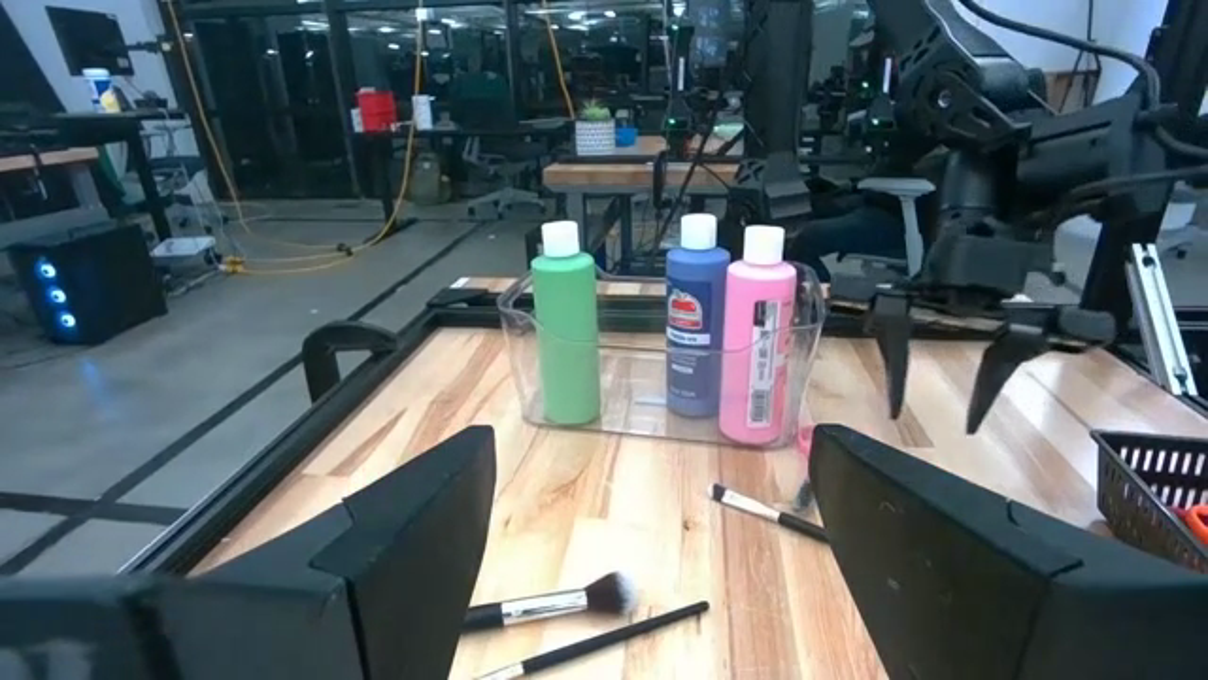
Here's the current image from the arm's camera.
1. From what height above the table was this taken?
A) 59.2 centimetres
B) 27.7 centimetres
B) 27.7 centimetres
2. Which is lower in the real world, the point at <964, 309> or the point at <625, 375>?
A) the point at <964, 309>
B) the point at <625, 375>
B) the point at <625, 375>
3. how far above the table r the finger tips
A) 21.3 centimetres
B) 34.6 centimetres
A) 21.3 centimetres
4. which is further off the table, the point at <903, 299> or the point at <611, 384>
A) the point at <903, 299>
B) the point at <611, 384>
A) the point at <903, 299>
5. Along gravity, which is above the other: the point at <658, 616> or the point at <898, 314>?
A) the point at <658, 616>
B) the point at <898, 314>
B) the point at <898, 314>
